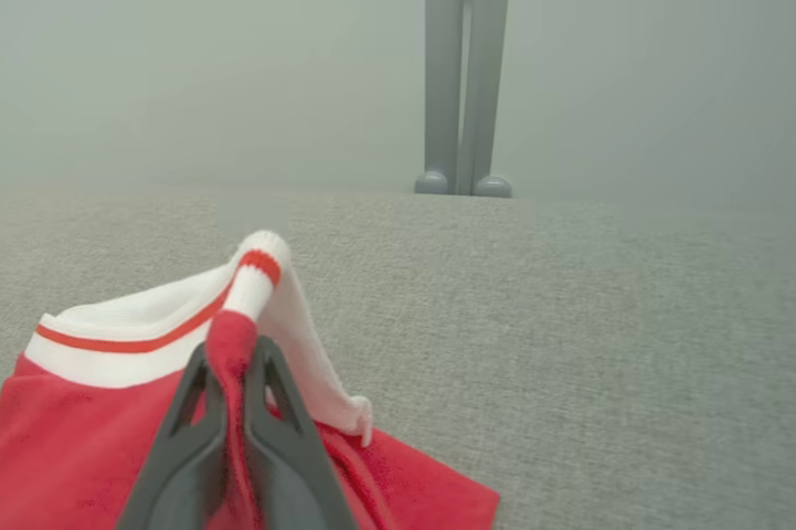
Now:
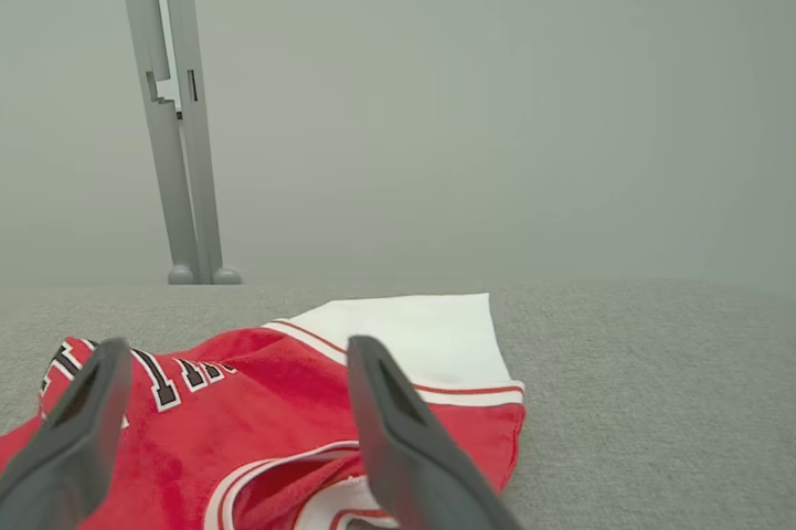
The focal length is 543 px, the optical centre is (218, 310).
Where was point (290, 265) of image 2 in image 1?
[588, 178]
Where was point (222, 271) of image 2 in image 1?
[488, 179]
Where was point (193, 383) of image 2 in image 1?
moved
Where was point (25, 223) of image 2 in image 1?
[258, 114]
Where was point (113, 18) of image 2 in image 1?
out of view
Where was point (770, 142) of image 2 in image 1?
out of view
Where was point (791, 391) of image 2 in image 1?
out of view
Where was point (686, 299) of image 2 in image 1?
out of view
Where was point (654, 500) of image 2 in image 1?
out of view
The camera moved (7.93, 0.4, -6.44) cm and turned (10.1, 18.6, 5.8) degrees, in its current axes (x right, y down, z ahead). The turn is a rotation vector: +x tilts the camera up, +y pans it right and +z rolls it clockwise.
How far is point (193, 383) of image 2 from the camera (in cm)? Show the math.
Match in image 1: it moved, so can't triangulate
Depth ≈ 26.9 cm
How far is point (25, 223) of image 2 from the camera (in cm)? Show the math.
Match in image 1: (258, 114)
Lens distortion: small
Without the rotation = (258, 114) rotated by (-10.1, -18.6, -5.8) degrees = (66, 219)
Shift in x = 66 − 25 = 41 px
Pixels from centre = 66 − 218 = -152 px
Depth = (focal length × move right − pixels from centre × move ahead) ÷ shift = (543 × 7.93 − (-152) × (-6.44)) ÷ 41 = (4305.99 − 978.88) ÷ 41 = 3327.11 ÷ 41 = 81.1 cm
